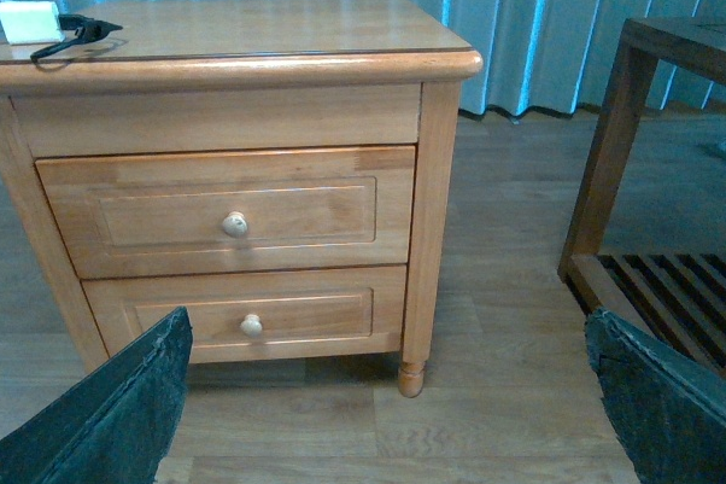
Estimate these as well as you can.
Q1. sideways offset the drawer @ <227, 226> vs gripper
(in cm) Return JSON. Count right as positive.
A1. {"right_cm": -12}

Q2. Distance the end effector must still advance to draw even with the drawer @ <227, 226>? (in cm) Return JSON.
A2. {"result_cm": 34}

